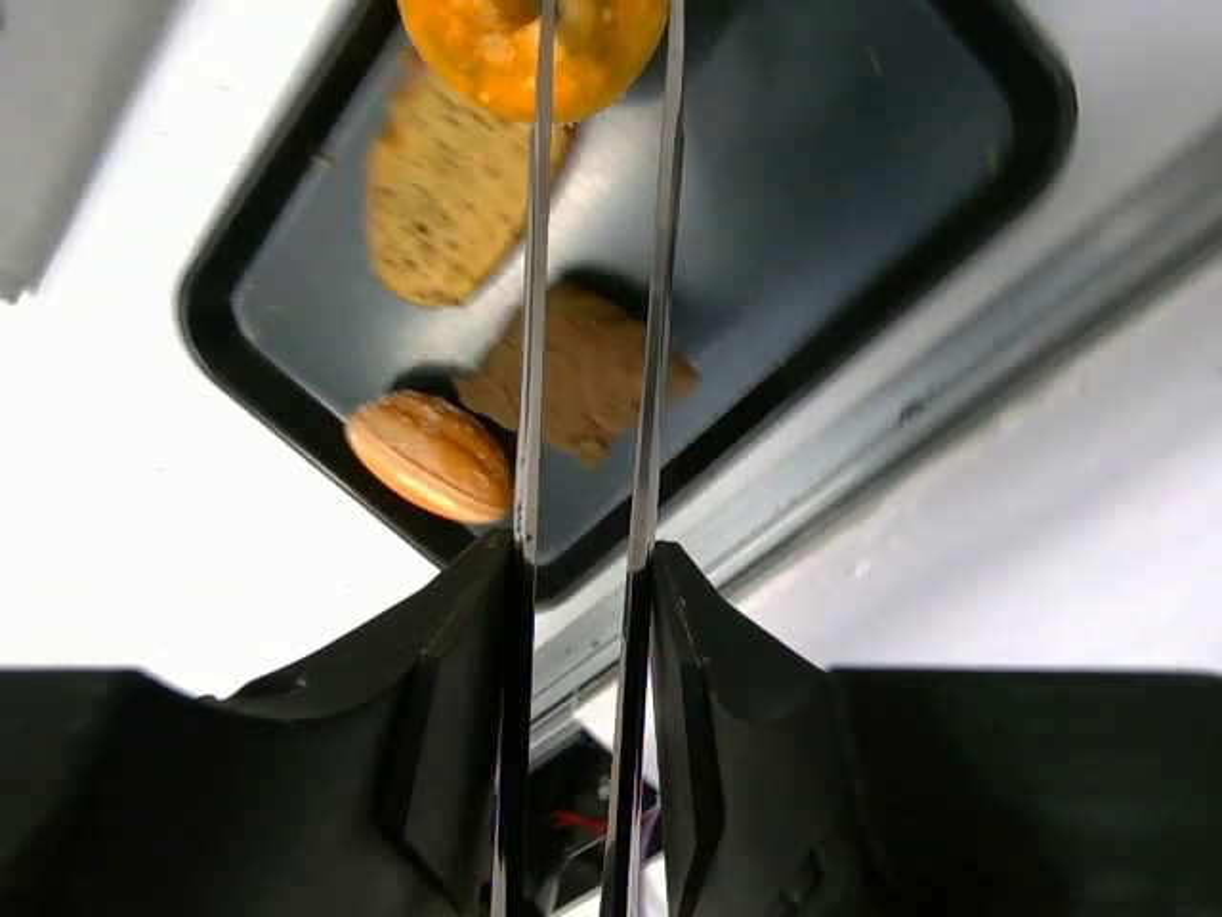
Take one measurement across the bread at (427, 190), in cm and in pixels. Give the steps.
Physical size ≈ 6.4 cm
Endpoints: (367, 158), (518, 240)
Apparent size = sqrt((518 - 367)^2 + (240 - 158)^2) = 172 px
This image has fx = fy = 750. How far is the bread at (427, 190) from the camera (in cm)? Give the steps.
Distance = focal length * physical size / apparent size = 750 * 6.4 / 172 = 27.9 cm
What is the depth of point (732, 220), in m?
0.315
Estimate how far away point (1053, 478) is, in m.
0.337
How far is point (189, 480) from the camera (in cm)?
41.8
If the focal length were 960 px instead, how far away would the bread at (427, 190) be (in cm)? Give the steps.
Distance = focal length * physical size / apparent size = 960 * 6.4 / 172 = 35.7 cm
